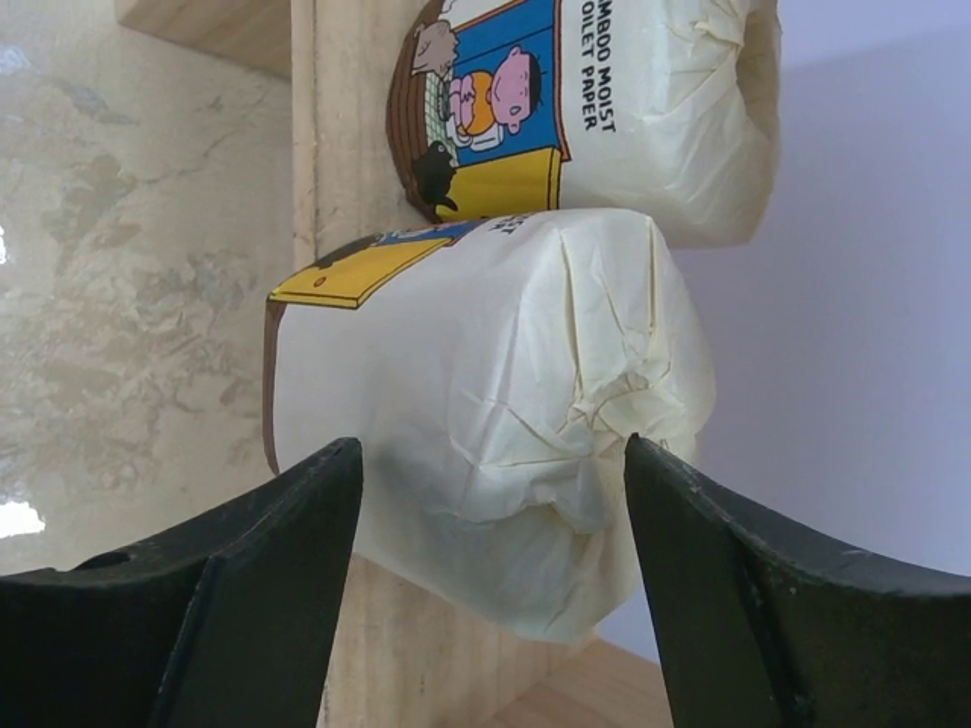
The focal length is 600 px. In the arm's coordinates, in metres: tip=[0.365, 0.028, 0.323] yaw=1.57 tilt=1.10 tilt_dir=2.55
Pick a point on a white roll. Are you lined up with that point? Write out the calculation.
White roll: pixel (493, 355)
Spot straight below the gripper: (491, 444)
Error right in the picture ≈ -0.014 m
Error up in the picture ≈ 0.022 m
Picture right, in the arm's axes = (cos(yaw), sin(yaw)) = (cos(1.57), sin(1.57)) = (0.001, 1.000)
Picture up, in the arm's axes = (-sin(yaw), cos(yaw)) = (-1.000, 0.001)
Move = error right × picture right + error up × picture up = -0.014 × (0.001, 1.000) + 0.022 × (-1.000, 0.001) = (-0.022, -0.014) m
Goal = tip + move = (0.365, 0.028) + (-0.022, -0.014) = (0.343, 0.014) m
Length of the move = √((-0.022)² + (-0.014)²) = 0.026 m
Lined up (within 0.02 m)? 0.026 ≥ 0.02, so no
